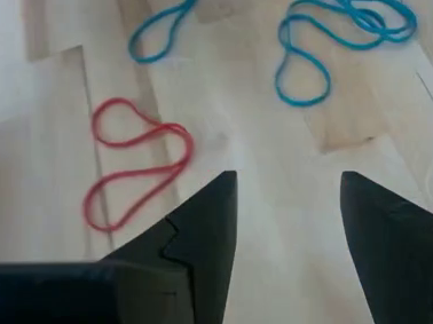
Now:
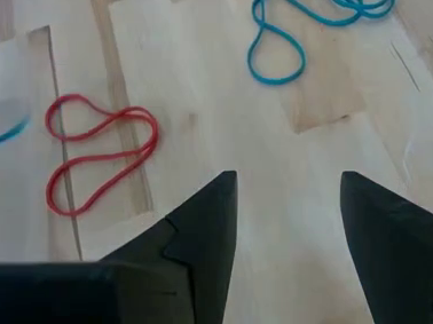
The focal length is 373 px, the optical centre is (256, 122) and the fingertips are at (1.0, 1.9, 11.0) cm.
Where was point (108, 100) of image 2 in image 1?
[141, 117]
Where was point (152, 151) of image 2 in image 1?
[184, 168]
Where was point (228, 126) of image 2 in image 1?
[257, 146]
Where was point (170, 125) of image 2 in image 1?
[201, 144]
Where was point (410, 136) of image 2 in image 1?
out of view
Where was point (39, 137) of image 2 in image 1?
[76, 151]
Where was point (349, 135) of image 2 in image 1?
[374, 157]
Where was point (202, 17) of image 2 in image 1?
[230, 40]
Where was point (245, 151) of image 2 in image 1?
[273, 171]
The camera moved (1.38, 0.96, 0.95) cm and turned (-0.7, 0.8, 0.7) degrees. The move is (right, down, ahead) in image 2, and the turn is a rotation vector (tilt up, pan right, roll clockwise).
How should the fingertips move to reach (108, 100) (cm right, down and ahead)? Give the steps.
Match in image 1: (141, 117)
Lens distortion: small
Corrected for the turn = (141, 117) rotated by (0.7, -0.8, -0.7) degrees = (135, 114)
Disparity in x = 135 − 108 = 27 px
Pixels from centre = 135 − 256 = -121 px
Depth = (focal length × move right − pixels from centre × move ahead) / disparity = (373 × 1.38 − (-121) × 0.95) / 27 = (514.74 − (-114.95)) / 27 = 629.69 / 27 = 23.3 cm
Right of the camera = (x − centre x) × depth / focal length = (108 − 256) × 23.3 / 373 = -9.2 cm
Down from the camera = (y − centre y) × depth / focal length = (100 − 122) × 23.3 / 373 = -1.4 cm
Offset = (right, down, depth) − fingertips = (-9.2, -1.4, 23.3) − (1.0, 1.9, 11.0) = (-10.2, -3.3, 12.3) cm
Between the fingers? no
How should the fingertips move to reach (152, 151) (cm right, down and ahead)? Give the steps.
Match in image 1: (184, 168)
Lens distortion: small
Corrected for the turn = (184, 168) rotated by (0.7, -0.8, -0.7) degrees = (179, 164)
Disparity in x = 179 − 152 = 27 px
Pixels from centre = 179 − 256 = -77 px
Depth = (focal length × move right − pixels from centre × move ahead) / disparity = (373 × 1.38 − (-77) × 0.95) / 27 = (514.74 − (-73.15)) / 27 = 587.89 / 27 = 21.8 cm
Right of the camera = (x − centre x) × depth / focal length = (152 − 256) × 21.8 / 373 = -6.1 cm
Down from the camera = (y − centre y) × depth / focal length = (151 − 122) × 21.8 / 373 = 1.7 cm
Offset = (right, down, depth) − fingertips = (-6.1, 1.7, 21.8) − (1.0, 1.9, 11.0) = (-7.1, -0.2, 10.8) cm
Between the fingers? no
